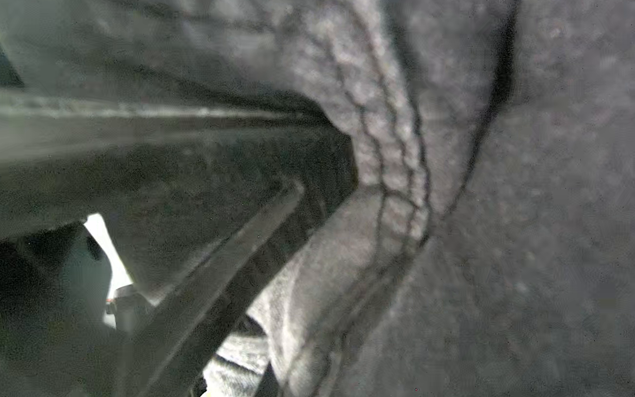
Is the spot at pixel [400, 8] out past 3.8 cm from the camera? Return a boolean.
True
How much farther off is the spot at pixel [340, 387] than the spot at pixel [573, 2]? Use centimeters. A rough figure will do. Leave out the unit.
3
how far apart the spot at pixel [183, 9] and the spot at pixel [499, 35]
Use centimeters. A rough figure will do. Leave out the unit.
5
